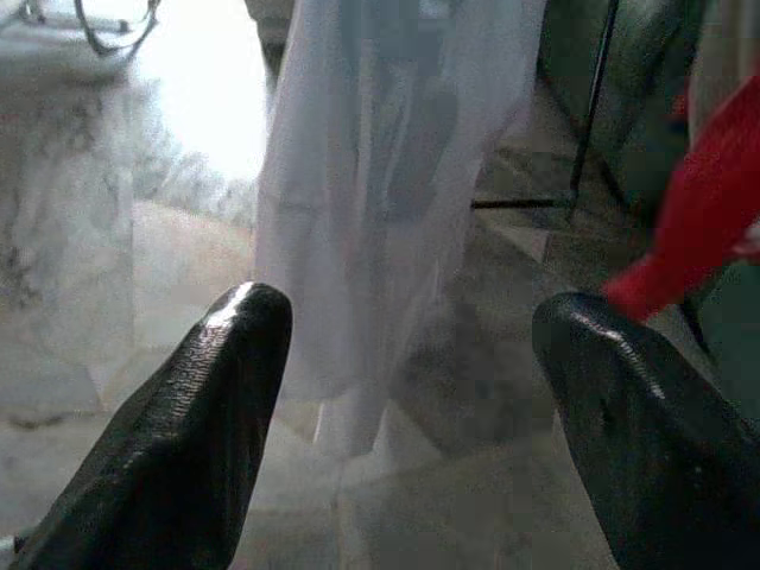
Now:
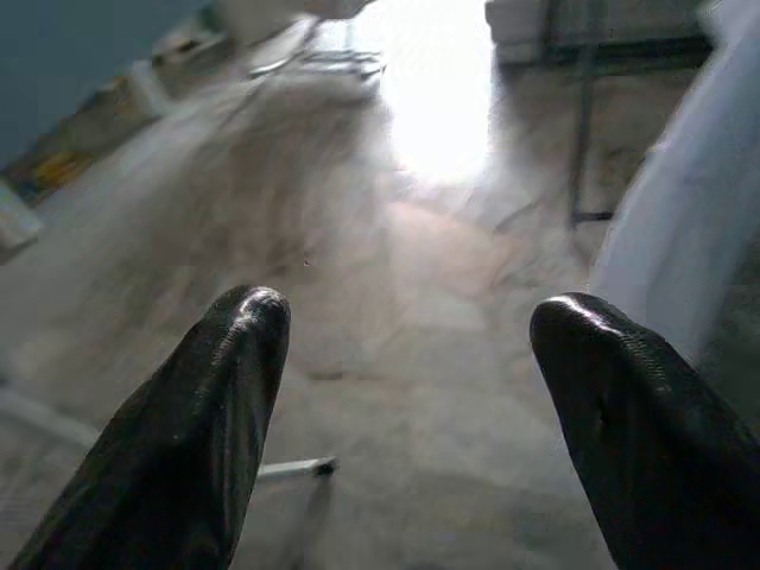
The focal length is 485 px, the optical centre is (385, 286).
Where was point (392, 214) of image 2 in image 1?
[137, 215]
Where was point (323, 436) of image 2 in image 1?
[33, 498]
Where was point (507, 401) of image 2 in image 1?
hidden
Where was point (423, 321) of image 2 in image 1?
[167, 339]
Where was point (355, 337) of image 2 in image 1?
[82, 368]
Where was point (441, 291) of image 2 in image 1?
[189, 302]
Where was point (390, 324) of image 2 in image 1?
[126, 347]
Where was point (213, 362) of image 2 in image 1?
on the gripper
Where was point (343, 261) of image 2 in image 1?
[72, 276]
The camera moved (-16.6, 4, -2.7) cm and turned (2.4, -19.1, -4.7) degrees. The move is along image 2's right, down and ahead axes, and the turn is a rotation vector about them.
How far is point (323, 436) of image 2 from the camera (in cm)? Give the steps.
Same point in image 1: (33, 498)
Lens distortion: small
Corrected for the turn = (33, 498) rotated by (-2.4, 19.1, 4.7) degrees = (221, 467)
Shift in x = 221 - 323 = -102 px
Pixels from centre = 221 - 385 = -164 px
Depth = (focal length * move right - pixels from centre * move ahead) / shift = (485 * (-16.6) - (-164) * (-2.7)) / (-102) = (-8051 - 442.8) / (-102) = -8493.8 / (-102) = 83.3 cm
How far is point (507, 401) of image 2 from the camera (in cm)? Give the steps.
Same point in image 1: hidden, so can't triangulate
Estimated depth: about 81.7 cm
